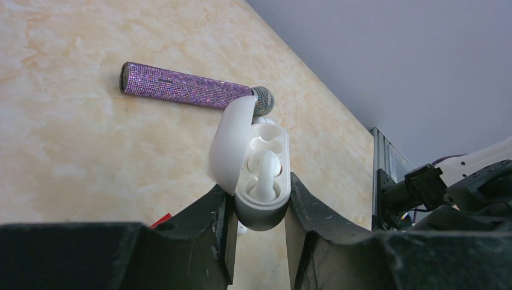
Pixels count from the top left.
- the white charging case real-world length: 5.9 centimetres
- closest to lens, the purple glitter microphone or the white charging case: the white charging case
